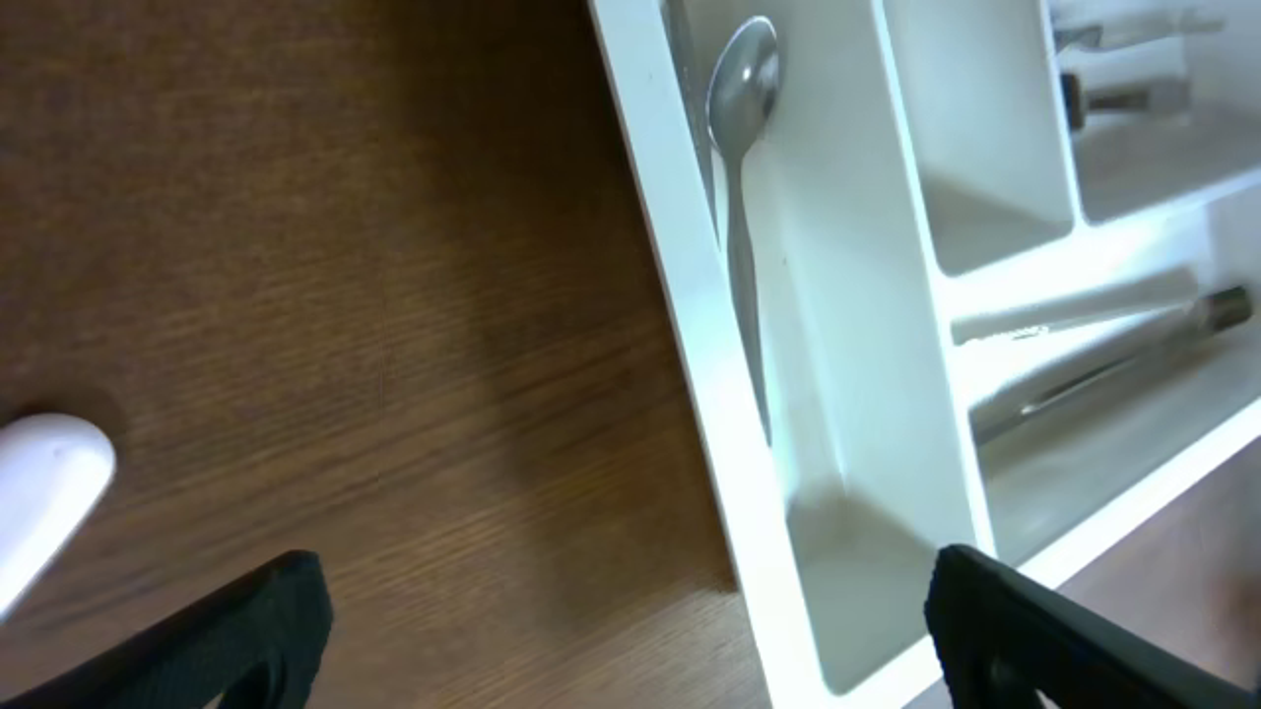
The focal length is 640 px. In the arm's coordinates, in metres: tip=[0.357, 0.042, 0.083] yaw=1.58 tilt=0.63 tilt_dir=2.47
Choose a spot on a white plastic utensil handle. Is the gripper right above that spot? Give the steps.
White plastic utensil handle: pixel (54, 450)
Where the gripper would land: (490, 478)
Gap right in the image ~ -0.097 m
Gap up in the image ~ 0.013 m
Image right, in the arm's axes = (cos(yaw), sin(yaw)) = (cos(1.58), sin(1.58)) = (-0.009, 1.000)
Image up, in the arm's axes = (-sin(yaw), cos(yaw)) = (-1.000, -0.009)
Move = gap right * image right + gap up * image up = -0.097 * (-0.009, 1.000) + 0.013 * (-1.000, -0.009) = (-0.012, -0.097) m
New position = tip + move = (0.357, 0.042) + (-0.012, -0.097) = (0.345, -0.055) m
Distance to move = sqrt((-0.012)**2 + (-0.097)**2) = 0.098 m
Lined up (within 0.02 m)? 0.098 >= 0.02, so no
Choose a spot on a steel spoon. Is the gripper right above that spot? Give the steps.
Steel spoon: pixel (741, 85)
Where the gripper would land: (490, 478)
Gap right in the image ~ 0.076 m
Gap up in the image ~ 0.122 m
Image right, in the arm's axes = (cos(yaw), sin(yaw)) = (cos(1.58), sin(1.58)) = (-0.009, 1.000)
Image up, in the arm's axes = (-sin(yaw), cos(yaw)) = (-1.000, -0.009)
Move = gap right * image right + gap up * image up = 0.076 * (-0.009, 1.000) + 0.122 * (-1.000, -0.009) = (-0.123, 0.075) m
New position = tip + move = (0.357, 0.042) + (-0.123, 0.075) = (0.234, 0.117) m
Distance to move = sqrt((-0.123)**2 + 0.075**2) = 0.144 m
Lined up (within 0.02 m)? 0.144 >= 0.02, so no
